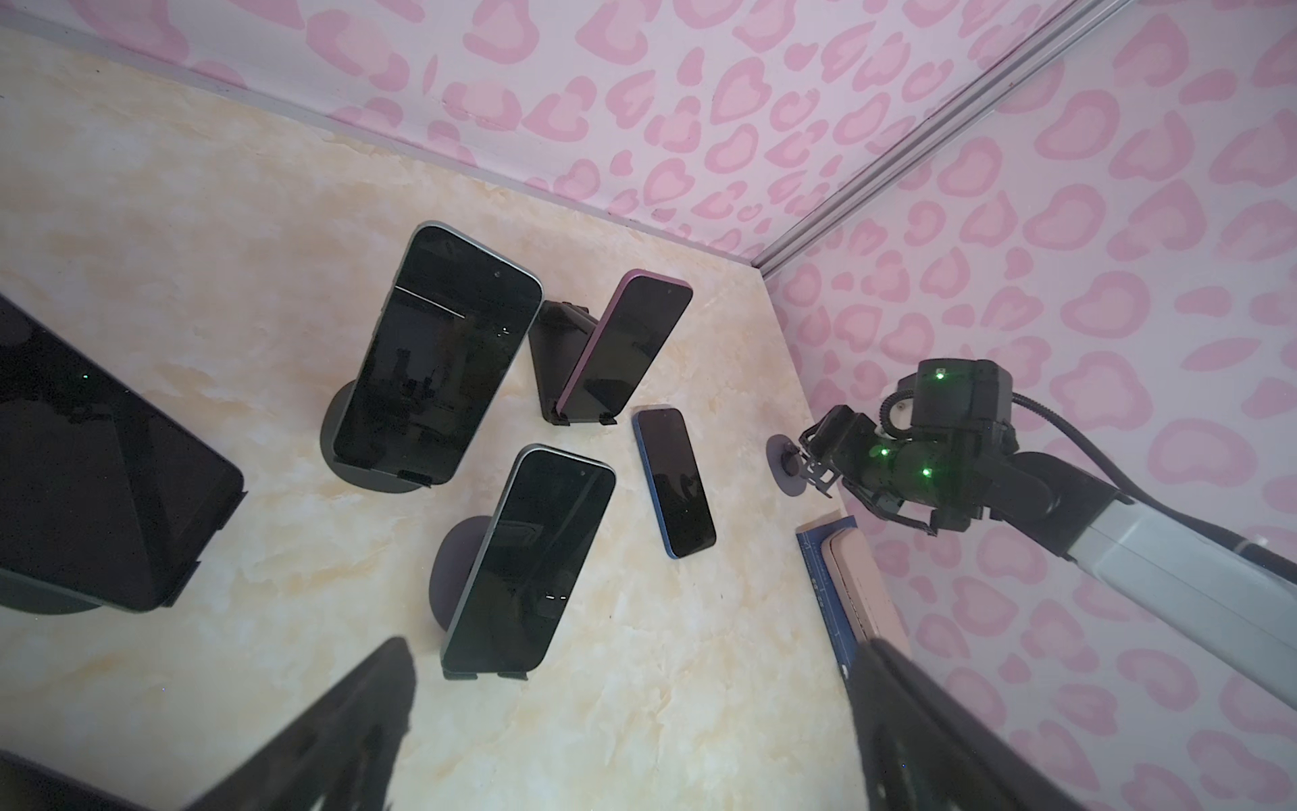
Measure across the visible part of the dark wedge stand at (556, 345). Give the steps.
True size ≈ 9.7 cm
Edge pixels: (540, 405), (569, 303)
Apparent size = √((569 − 540)² + (405 − 303)²) = 106 px
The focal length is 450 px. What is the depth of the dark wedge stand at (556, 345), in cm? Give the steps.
Depth = focal length × true size ÷ apparent size = 450 × 9.7 ÷ 106 = 41.2 cm
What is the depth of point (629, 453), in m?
0.467
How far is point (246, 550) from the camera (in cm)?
26.4
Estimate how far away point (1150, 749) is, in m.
0.504
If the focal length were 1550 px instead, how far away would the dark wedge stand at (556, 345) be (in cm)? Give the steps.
Depth = focal length × true size ÷ apparent size = 1550 × 9.7 ÷ 106 = 141.8 cm
